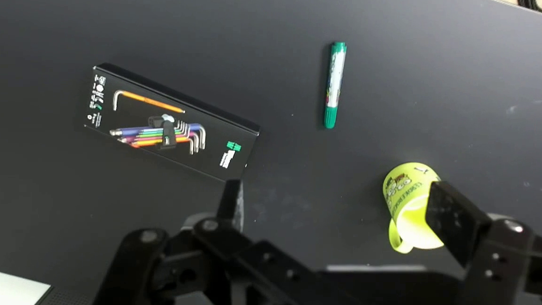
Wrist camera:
What's the camera depth reading for the cup at 401,187? -> 480 millimeters
the spot at 299,96 vs the spot at 169,290, which is further away -> the spot at 299,96
What depth would a depth sensor at the camera report for the spot at 509,205? -> 539 millimeters
